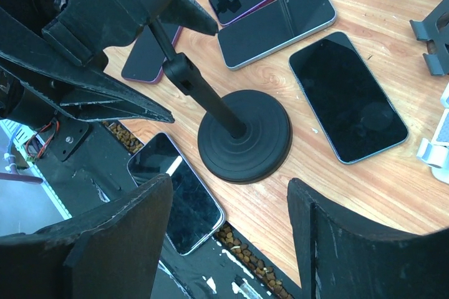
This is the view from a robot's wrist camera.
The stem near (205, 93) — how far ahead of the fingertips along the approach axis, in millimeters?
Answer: 91 mm
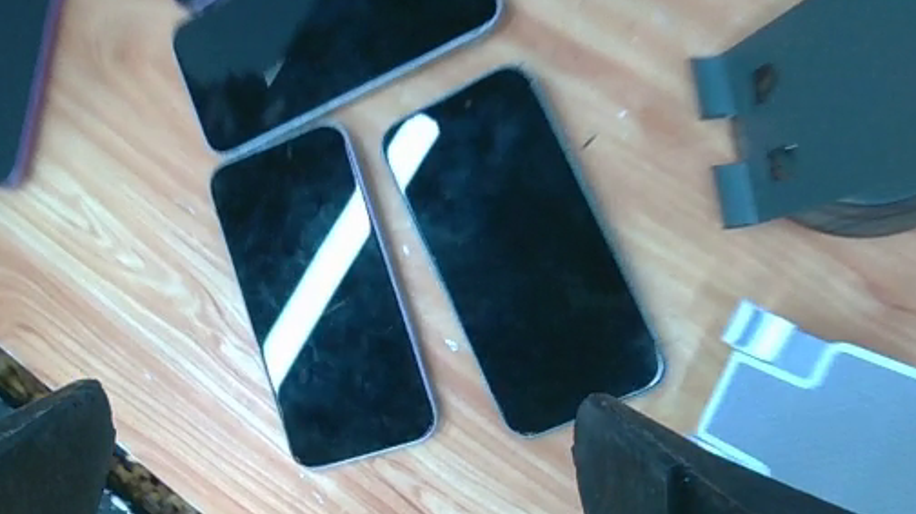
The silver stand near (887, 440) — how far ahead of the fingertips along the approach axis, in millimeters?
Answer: 36 mm
